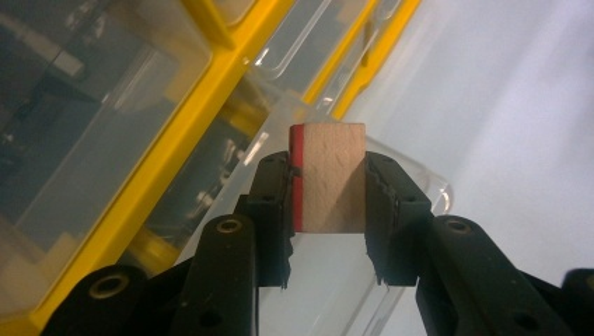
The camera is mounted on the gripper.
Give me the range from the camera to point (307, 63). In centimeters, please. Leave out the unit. 19.7
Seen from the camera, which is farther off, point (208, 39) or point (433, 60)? point (433, 60)
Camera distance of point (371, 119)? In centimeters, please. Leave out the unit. 32.2
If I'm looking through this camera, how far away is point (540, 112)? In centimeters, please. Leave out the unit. 29.7
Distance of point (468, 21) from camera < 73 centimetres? yes
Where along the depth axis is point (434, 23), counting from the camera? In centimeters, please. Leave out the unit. 33.3
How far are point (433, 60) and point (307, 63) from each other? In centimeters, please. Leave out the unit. 19.5
